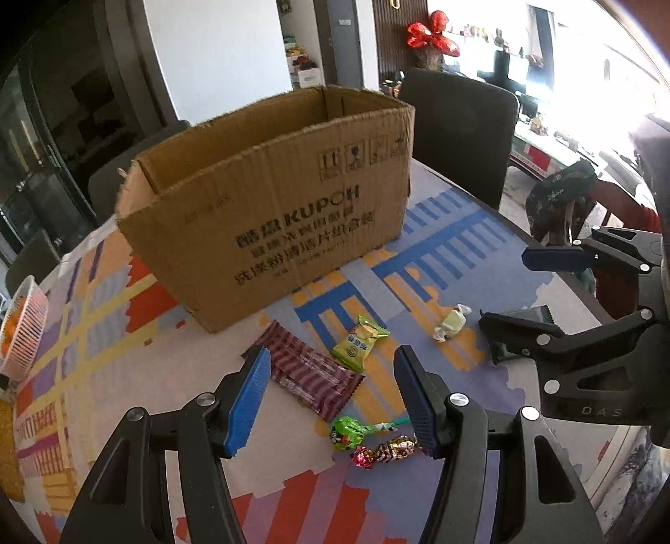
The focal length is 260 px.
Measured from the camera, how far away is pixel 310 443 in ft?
0.56

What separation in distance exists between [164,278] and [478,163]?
2.358ft

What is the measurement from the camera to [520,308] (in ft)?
0.69

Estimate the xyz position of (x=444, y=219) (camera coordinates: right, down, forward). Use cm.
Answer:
(14.2, -8.2, 29.4)

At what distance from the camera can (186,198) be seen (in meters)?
0.13

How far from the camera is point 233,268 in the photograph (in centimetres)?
18.7

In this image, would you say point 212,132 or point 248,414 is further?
point 212,132

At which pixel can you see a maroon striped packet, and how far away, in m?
(310, 372), 0.196 m

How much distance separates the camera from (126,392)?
19.8 centimetres

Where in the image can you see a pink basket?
(23,327)

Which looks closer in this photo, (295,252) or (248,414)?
(248,414)

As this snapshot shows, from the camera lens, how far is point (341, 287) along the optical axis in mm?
252

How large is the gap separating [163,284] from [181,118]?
1236mm

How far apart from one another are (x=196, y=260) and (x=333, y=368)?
0.13 meters

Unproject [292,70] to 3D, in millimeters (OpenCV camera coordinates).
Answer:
(-544, -2948, 2593)

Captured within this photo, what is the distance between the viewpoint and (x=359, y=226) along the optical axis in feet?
0.75

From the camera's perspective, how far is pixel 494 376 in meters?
0.18

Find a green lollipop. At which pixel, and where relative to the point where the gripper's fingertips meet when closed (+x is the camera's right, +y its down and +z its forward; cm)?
(349, 431), offset (1.2, 6.4, 2.3)

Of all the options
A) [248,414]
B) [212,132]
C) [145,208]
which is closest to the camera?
[248,414]

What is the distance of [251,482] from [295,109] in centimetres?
36.9

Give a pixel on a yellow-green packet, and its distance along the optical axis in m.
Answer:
(359, 342), 0.202 m

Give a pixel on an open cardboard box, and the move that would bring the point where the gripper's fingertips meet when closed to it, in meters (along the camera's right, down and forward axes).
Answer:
(268,201), offset (-0.042, -0.090, 0.031)

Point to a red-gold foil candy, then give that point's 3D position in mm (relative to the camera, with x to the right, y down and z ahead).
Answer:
(385, 451), at (37, 113, 144)
